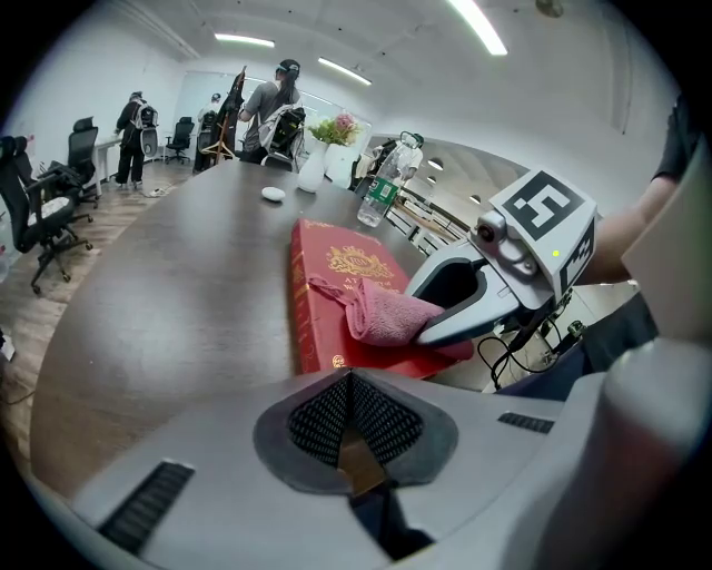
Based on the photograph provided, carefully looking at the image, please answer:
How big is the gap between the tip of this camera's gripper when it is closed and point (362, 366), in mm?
13

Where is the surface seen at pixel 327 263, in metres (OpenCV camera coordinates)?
(-0.032, -0.027, 0.206)

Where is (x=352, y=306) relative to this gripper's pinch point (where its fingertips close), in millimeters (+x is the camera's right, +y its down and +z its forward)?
(-9, -35, 26)

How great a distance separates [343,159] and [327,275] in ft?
17.645

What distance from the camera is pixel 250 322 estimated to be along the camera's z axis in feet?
0.504

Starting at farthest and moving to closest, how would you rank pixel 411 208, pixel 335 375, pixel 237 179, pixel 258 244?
1. pixel 411 208
2. pixel 237 179
3. pixel 258 244
4. pixel 335 375

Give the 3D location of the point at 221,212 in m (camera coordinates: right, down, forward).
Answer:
(-0.267, -0.149, 0.275)

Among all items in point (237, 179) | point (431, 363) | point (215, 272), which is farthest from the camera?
point (237, 179)

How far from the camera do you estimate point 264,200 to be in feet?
1.278

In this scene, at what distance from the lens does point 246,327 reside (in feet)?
0.483

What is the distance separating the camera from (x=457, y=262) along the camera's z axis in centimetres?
14.9

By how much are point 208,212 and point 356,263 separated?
1.025 feet

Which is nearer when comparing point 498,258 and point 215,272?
point 498,258

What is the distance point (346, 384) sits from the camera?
0.097 metres

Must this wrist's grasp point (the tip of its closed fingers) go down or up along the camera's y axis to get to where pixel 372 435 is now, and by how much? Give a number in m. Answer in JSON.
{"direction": "down", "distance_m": 0.037}

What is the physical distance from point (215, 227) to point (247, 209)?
112 millimetres

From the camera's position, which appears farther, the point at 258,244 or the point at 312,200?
the point at 312,200

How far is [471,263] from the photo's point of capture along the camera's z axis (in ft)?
0.460

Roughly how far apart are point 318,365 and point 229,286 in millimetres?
144

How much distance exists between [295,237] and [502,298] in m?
0.255

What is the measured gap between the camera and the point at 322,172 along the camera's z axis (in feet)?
1.930

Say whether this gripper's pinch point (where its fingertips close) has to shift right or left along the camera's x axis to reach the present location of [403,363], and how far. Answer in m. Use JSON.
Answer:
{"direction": "right", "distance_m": 0.036}

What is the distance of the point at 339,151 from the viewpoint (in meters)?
4.036

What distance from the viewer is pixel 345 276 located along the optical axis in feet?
0.662

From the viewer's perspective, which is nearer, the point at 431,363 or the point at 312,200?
the point at 431,363

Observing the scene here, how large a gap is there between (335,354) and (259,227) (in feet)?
0.935

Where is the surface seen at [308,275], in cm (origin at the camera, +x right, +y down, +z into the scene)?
(-4.7, -1.0, 17.3)
